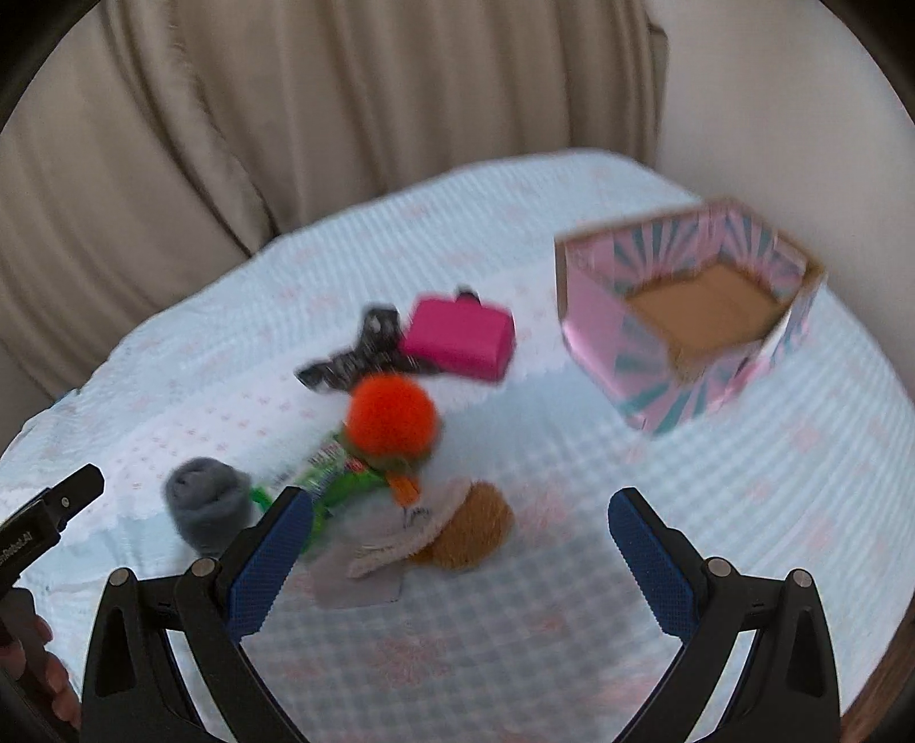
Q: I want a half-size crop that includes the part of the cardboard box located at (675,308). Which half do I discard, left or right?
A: Left
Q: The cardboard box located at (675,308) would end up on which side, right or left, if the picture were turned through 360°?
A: Right
